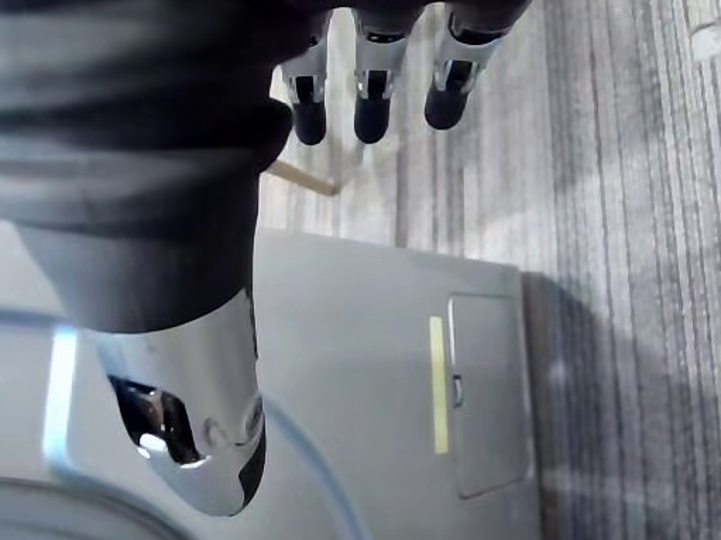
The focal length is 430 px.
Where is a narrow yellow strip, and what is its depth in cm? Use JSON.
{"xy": [436, 384], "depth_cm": 30.9}
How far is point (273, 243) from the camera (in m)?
0.251
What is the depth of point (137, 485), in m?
0.185
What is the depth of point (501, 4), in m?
0.074
